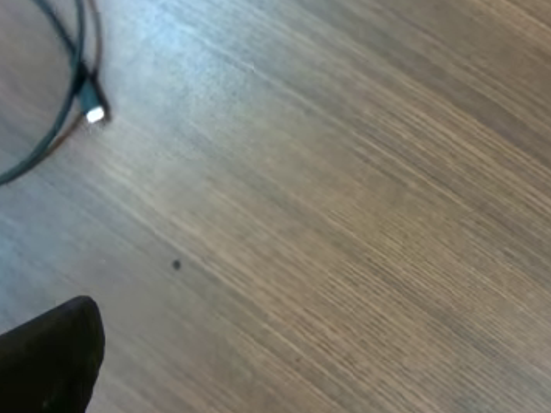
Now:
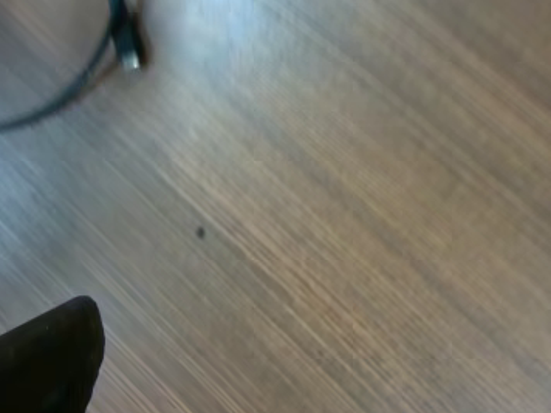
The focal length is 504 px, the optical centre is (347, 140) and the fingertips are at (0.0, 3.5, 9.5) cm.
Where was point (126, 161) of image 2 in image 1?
[100, 207]
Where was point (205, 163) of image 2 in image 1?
[174, 200]
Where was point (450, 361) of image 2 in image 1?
[414, 351]
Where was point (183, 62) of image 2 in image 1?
[144, 110]
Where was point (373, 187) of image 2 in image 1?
[329, 204]
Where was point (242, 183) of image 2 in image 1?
[210, 215]
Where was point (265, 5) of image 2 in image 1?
[214, 51]
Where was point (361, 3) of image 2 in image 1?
[300, 40]
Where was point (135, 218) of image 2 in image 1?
[114, 259]
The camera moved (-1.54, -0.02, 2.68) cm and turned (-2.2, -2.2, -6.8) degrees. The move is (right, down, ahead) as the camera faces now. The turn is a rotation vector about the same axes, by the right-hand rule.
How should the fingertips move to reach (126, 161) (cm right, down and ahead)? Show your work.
In image 1: (100, 207)
Lens distortion: small
With the camera's turn undone = (100, 207) rotated by (2.2, 2.2, 6.8) degrees = (119, 159)
Parallax in x = 119 - 126 = -7 px, too small to triangulate
Depth: about 26.5 cm
Right of the camera = (x - centre x) * depth / focal length = (126 - 347) * 26.5 / 504 = -11.6 cm
Down from the camera = (y - centre y) * depth / focal length = (161 - 140) * 26.5 / 504 = 1.1 cm
Offset = (right, down, depth) - fingertips = (-11.6, 1.1, 26.5) - (0.0, 3.5, 9.5) = (-11.6, -2.4, 17.0) cm
Would the fingertips close on that exact spot? no
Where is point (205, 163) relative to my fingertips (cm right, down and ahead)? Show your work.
In image 1: (174, 200)
Lens distortion: small, but the point shifts too little to triangulate reliably
Depth: about 26.1 cm
Right of the camera = (x - centre x) * depth / focal length = (205 - 347) * 26.1 / 504 = -7.4 cm
Down from the camera = (y - centre y) * depth / focal length = (163 - 140) * 26.1 / 504 = 1.2 cm
Offset = (right, down, depth) - fingertips = (-7.4, 1.2, 26.1) - (0.0, 3.5, 9.5) = (-7.4, -2.3, 16.6) cm
Would the fingertips close on that exact spot? no
